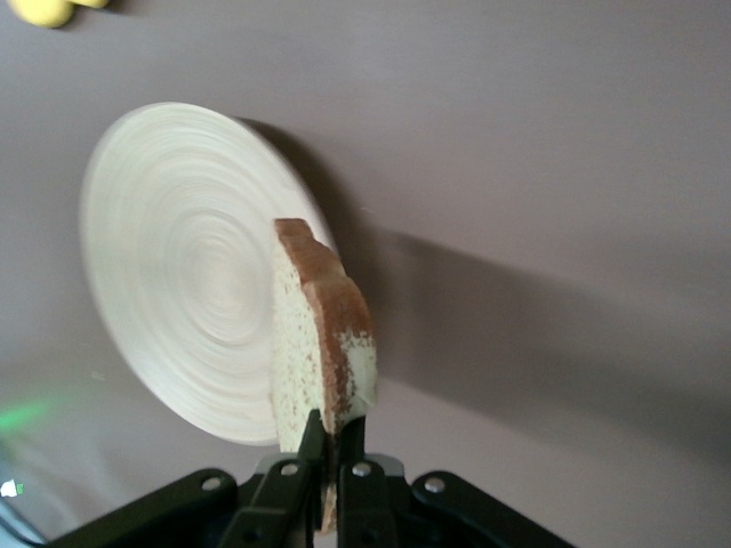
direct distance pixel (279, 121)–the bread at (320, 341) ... 24.7 centimeters
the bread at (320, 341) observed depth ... 14.5 centimeters
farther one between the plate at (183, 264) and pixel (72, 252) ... pixel (72, 252)
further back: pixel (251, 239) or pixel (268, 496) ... pixel (251, 239)
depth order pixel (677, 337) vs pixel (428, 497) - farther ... pixel (677, 337)
